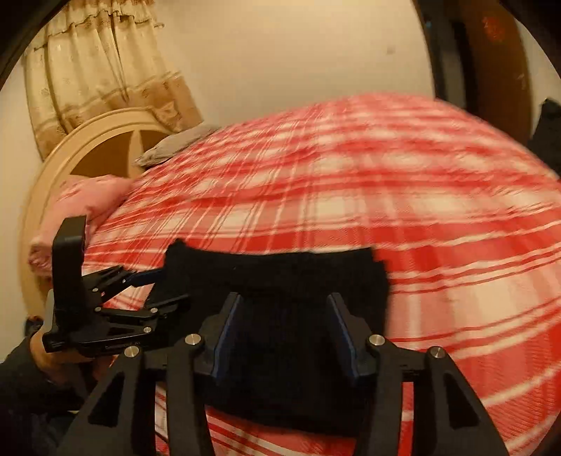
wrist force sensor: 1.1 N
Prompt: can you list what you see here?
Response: there's a bed with a red and white patterned cover, a dark cloth, a pink pillow, a curved headboard, a patterned curtain, a black gripper and another black device at the left with a hand by it.

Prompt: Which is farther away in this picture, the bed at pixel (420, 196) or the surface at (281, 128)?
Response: the surface at (281, 128)

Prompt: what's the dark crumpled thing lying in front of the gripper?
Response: it looks like a piece of black cloth, maybe a garment.

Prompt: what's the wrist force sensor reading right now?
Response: it's reading 1.1 N.

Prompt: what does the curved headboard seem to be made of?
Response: it looks like light-coloured wood.

